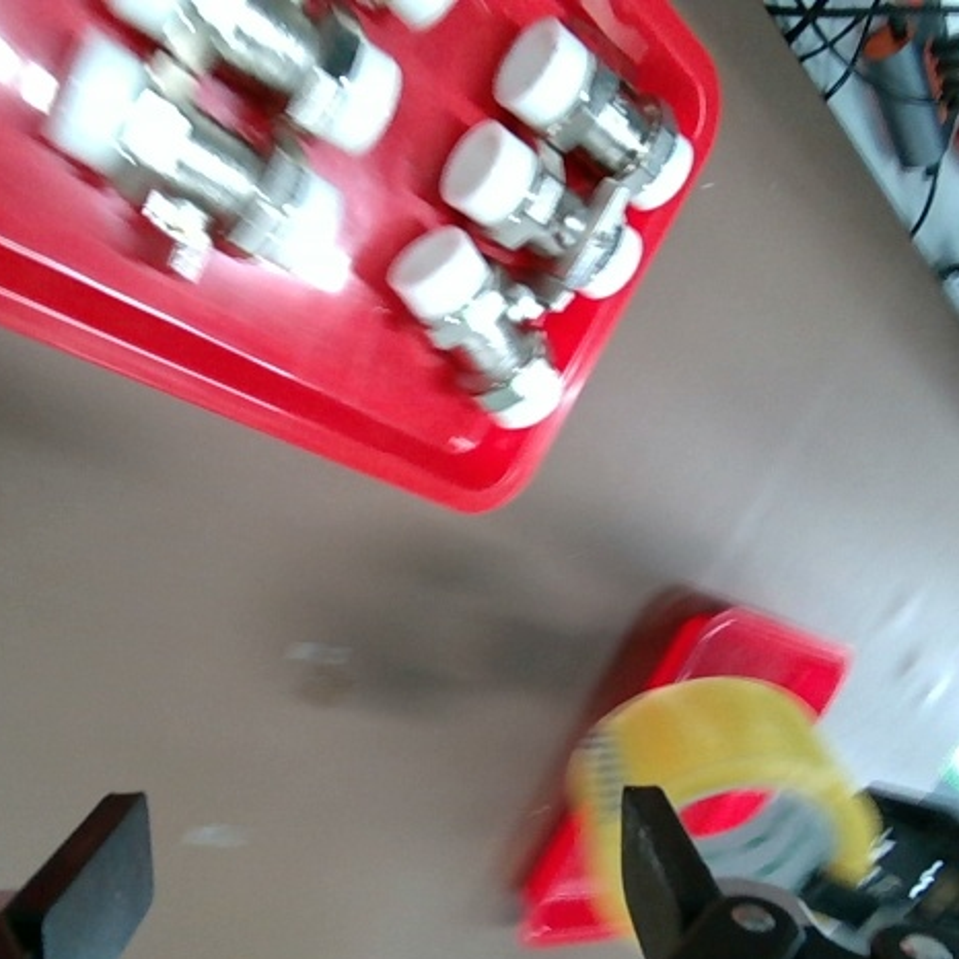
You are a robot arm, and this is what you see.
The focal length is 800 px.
Estimate the left/right move needed to align the gripper with the tape @ 702,739. (Unit: mm) Answer in a sentence. The horizontal offset in the image from the tool tip to the tape @ 702,739 is 116 millimetres to the right.
Tell me whether the jaws would still fall short of the tape @ 702,739 once pushed 400 millimetres along their axis. no
